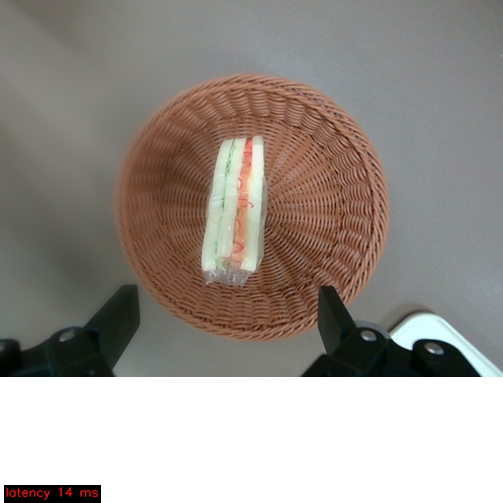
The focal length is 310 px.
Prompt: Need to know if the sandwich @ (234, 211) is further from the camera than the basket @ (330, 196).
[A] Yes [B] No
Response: B

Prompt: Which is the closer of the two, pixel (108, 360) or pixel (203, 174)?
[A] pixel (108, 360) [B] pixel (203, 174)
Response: A

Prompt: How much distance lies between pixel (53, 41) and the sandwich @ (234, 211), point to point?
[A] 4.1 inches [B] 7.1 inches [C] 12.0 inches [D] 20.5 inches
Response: C

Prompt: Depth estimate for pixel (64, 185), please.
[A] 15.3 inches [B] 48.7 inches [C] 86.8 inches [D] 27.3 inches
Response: A

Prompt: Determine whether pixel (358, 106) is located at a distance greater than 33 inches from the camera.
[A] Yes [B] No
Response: B

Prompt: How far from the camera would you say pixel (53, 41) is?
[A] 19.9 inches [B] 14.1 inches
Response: B

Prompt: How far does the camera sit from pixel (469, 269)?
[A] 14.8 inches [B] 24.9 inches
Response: A

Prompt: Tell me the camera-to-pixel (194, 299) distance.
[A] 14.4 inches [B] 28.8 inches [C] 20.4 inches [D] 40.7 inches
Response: A

